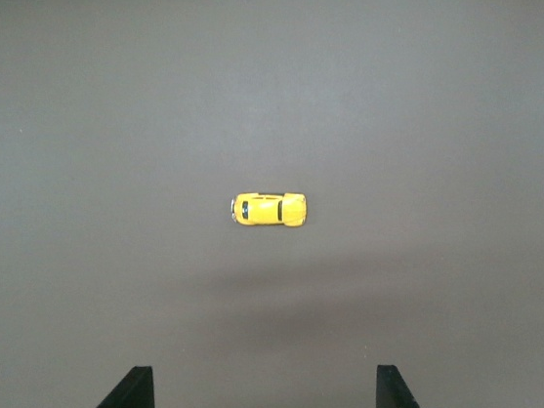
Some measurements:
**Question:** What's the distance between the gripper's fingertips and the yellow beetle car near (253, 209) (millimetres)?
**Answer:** about 390 mm

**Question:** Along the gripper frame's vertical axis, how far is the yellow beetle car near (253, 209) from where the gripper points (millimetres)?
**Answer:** up 57 mm

